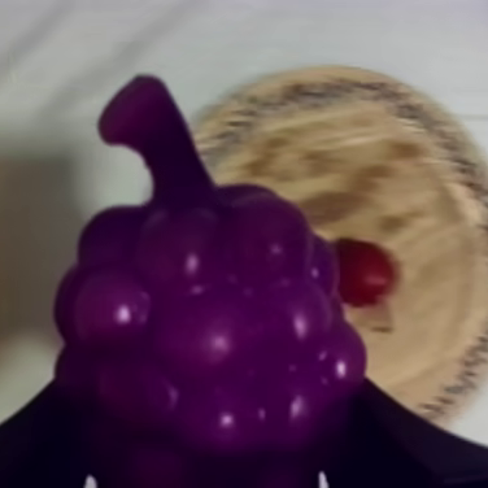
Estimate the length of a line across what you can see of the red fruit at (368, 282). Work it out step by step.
Real size: about 5.1 cm
Edge pixels: (364, 241), (371, 305)
Size in the image = sqrt((371 - 364)^2 + (305 - 241)^2) = 64 px
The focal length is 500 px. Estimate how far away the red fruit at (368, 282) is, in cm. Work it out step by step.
Distance from the camera = focal length * real size / size in the image = 500 * 5.1 / 64 = 39.8 cm
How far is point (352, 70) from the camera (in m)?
0.41
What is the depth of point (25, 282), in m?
0.38
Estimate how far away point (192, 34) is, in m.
0.40
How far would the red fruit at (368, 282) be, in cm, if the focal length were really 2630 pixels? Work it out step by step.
Distance from the camera = focal length * real size / size in the image = 2630 * 5.1 / 64 = 209.6 cm
